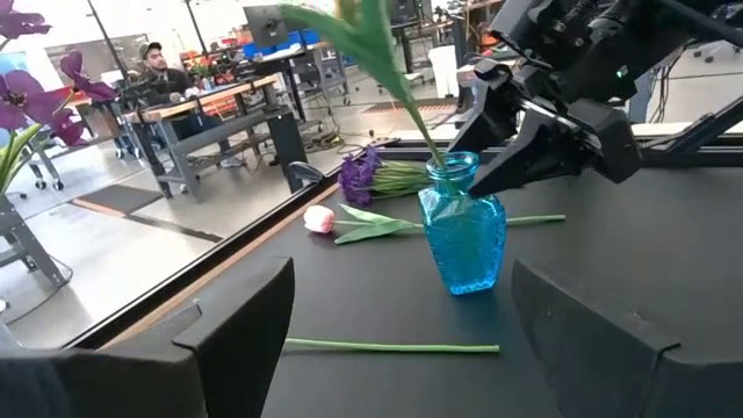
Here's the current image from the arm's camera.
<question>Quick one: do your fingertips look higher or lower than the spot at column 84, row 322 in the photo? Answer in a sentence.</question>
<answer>The fingertips are higher in the photo.</answer>
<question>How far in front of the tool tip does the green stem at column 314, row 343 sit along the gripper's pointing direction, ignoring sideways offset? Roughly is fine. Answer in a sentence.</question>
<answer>The gripper's remaining advance to be level with the green stem at column 314, row 343 is 19 cm.</answer>
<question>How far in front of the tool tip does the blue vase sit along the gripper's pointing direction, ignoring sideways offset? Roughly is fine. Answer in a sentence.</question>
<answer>The gripper's remaining advance to be level with the blue vase is 19 cm.</answer>
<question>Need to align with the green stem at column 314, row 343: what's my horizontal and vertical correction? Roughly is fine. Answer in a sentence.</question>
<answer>Depth aside, aligning with the green stem at column 314, row 343 needs a move of 7 cm to the left and 17 cm down.</answer>
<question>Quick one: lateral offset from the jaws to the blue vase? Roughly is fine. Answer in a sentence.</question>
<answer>Compared with the fingertips, the blue vase sits off to the side by 6 cm to the right.</answer>
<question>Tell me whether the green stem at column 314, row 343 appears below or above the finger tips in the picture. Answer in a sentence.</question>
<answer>The green stem at column 314, row 343 appears below the finger tips in the picture.</answer>
